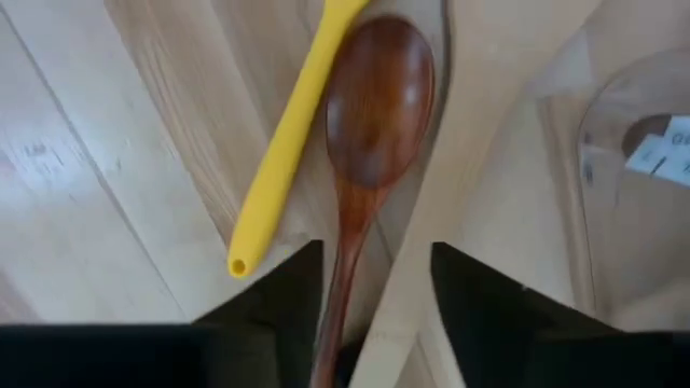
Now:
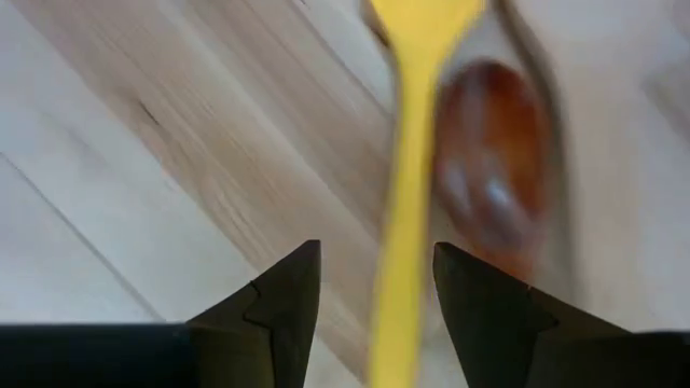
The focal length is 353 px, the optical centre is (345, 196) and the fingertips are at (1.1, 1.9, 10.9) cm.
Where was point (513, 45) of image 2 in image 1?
[442, 20]
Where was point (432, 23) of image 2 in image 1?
out of view
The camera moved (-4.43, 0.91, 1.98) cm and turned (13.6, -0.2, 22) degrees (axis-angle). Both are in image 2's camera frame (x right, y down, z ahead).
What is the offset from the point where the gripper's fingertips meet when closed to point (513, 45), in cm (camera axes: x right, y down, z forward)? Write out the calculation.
Same point in image 1: (442, 20)
Lens distortion: small
Without the rotation = (442, 20) rotated by (-13.6, 0.2, -22) degrees = (383, 93)
Shift in x = 383 - 513 = -130 px
Pixels from centre = 383 - 345 = 38 px
Depth = (focal length × move right - pixels from centre × move ahead) / shift = (353 × (-4.43) - 38 × 1.98) / (-130) = (-1563.79 - 75.24) / (-130) = -1639.03 / (-130) = 12.6 cm
Right of the camera = (x - centre x) × depth / focal length = (513 - 345) × 12.6 / 353 = 6.0 cm
Down from the camera = (y - centre y) × depth / focal length = (45 - 196) × 12.6 / 353 = -5.4 cm
Offset = (right, down, depth) - fingertips = (6.0, -5.4, 12.6) - (1.1, 1.9, 10.9) = (4.9, -7.3, 1.7) cm
Is that point where the fingertips would close? no
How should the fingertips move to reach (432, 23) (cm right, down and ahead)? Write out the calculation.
Same point in image 1: out of view, so can't triangulate
Depth ≈ 11.7 cm
Right of the camera = (x - centre x) × depth / focal length = (432 - 345) × 11.7 / 353 = 2.9 cm
Down from the camera = (y - centre y) × depth / focal length = (23 - 196) × 11.7 / 353 = -5.7 cm
Offset = (right, down, depth) - fingertips = (2.9, -5.7, 11.7) - (1.1, 1.9, 10.9) = (1.8, -7.6, 0.8) cm
Is that point where the fingertips would close? no
